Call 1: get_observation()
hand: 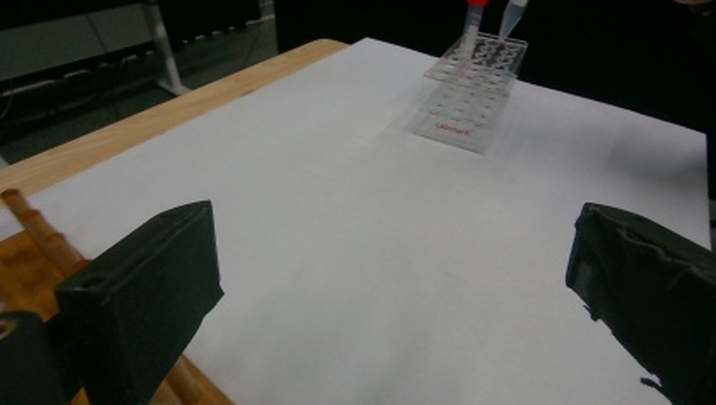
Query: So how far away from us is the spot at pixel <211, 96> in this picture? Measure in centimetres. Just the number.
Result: 50.1
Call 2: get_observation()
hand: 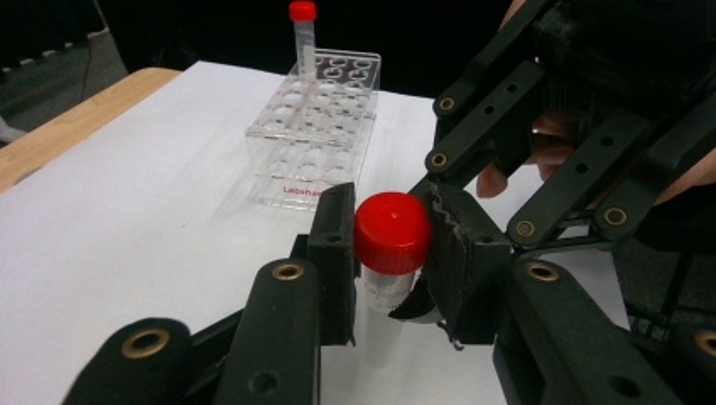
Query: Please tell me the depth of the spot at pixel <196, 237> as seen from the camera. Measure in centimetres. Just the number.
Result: 28.7
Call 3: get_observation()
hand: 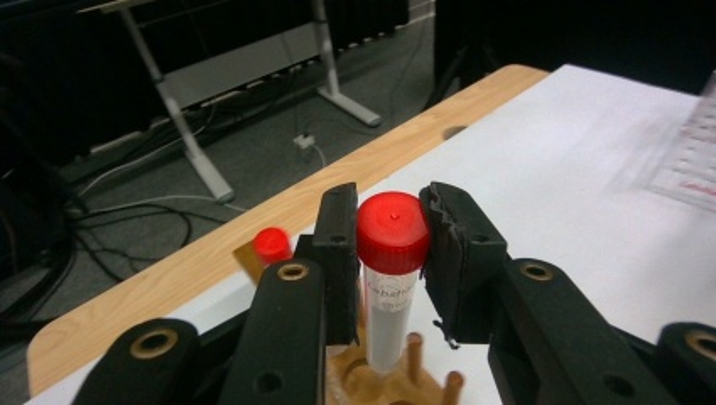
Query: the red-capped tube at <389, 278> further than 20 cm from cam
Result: No.
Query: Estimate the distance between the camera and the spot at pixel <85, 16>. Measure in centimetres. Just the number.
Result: 155.5
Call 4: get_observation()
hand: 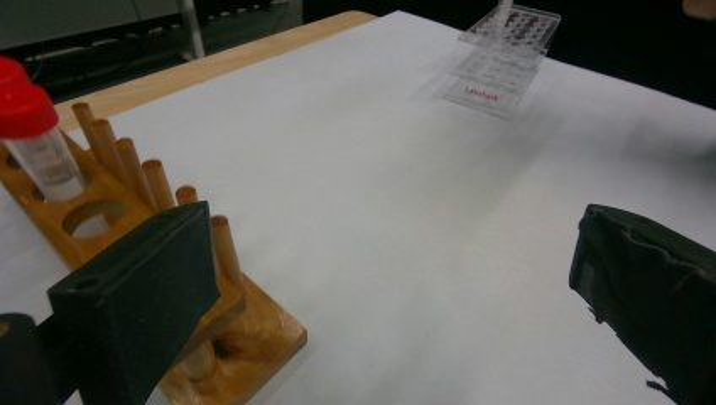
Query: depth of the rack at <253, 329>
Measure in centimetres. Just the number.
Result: 19.5
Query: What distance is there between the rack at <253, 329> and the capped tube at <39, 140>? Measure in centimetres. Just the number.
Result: 12.6
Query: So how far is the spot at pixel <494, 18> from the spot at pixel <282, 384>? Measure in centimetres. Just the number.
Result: 44.1
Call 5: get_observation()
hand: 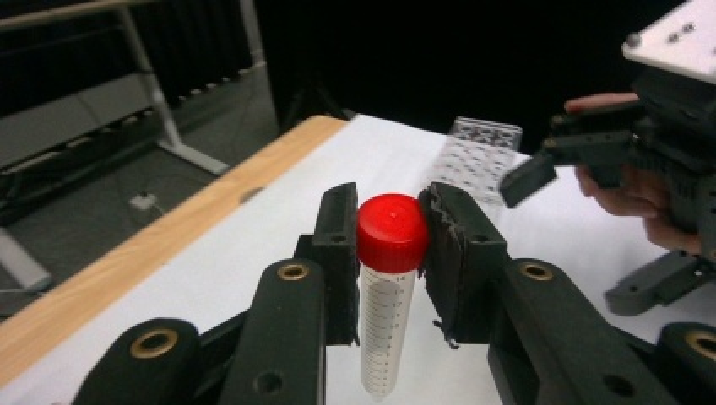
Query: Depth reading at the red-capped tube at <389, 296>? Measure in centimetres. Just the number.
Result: 10.0
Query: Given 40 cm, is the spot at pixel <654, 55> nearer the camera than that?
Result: Yes.
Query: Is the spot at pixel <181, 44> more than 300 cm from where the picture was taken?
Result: No.
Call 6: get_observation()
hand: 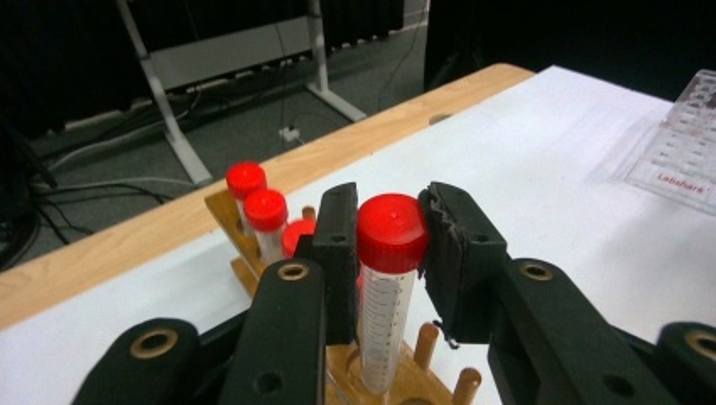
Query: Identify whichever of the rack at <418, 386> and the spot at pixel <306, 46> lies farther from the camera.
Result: spot at pixel <306, 46>
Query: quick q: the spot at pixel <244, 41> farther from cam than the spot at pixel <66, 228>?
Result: Yes.
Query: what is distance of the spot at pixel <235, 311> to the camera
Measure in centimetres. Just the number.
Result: 28.8
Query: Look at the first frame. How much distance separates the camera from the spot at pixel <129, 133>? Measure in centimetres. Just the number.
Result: 42.8
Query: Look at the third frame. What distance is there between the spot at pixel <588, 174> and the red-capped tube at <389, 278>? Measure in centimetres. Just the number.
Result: 40.9
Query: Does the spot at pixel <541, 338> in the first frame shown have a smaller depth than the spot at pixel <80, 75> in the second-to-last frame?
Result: Yes.
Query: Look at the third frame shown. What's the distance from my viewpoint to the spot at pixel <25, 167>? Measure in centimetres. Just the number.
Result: 123.3
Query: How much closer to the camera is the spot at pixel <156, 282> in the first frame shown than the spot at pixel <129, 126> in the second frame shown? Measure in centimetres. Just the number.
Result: 32.7
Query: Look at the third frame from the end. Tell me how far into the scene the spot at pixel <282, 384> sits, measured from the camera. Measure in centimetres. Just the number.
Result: 19.1
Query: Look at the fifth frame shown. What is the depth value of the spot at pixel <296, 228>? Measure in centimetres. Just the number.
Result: 43.0
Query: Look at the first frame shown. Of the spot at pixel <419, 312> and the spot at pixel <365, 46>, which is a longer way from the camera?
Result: spot at pixel <365, 46>
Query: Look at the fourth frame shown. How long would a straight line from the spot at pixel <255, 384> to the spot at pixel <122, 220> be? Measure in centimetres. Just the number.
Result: 9.9
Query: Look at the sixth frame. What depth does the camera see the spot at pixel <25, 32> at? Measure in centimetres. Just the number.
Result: 148.0
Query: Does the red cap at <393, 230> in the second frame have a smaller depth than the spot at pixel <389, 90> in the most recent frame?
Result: Yes.
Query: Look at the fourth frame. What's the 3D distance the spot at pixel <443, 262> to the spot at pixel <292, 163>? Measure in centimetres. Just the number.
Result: 15.5
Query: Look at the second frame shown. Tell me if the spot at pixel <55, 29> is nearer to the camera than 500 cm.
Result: Yes.
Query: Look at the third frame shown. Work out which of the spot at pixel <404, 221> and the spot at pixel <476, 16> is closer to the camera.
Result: spot at pixel <404, 221>
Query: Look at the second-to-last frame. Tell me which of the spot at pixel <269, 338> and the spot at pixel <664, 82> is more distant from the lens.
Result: spot at pixel <664, 82>
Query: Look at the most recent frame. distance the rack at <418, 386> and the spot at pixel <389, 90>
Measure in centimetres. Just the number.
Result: 190.9
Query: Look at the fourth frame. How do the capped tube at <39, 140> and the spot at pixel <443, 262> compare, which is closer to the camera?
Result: capped tube at <39, 140>
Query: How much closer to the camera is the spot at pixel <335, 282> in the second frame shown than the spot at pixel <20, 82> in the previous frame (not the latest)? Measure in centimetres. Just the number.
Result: 141.2
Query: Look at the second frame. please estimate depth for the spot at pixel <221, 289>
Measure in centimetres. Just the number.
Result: 25.4
